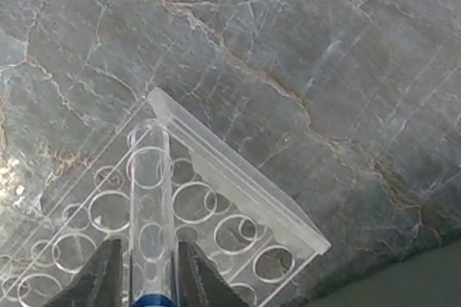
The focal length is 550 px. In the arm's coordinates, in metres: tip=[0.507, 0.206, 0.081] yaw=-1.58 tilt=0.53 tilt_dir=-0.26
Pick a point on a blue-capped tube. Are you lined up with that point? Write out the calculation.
Blue-capped tube: at (150, 189)
Spot straight below the gripper: (149, 252)
Gap right in the image ≈ 0.003 m
Gap up in the image ≈ 0.012 m
Image right, in the arm's axes = (cos(yaw), sin(yaw)) = (cos(-1.58), sin(-1.58)) = (-0.009, -1.000)
Image up, in the arm's axes = (-sin(yaw), cos(yaw)) = (1.000, -0.009)
Move = gap right × image right + gap up × image up = 0.003 × (-0.009, -1.000) + 0.012 × (1.000, -0.009) = (0.012, -0.003) m
New position = tip + move = (0.507, 0.206) + (0.012, -0.003) = (0.519, 0.203) m
Length of the move = √(0.012² + (-0.003)²) = 0.012 m
Lined up (within 0.02 m)? 0.012 < 0.02, so yes
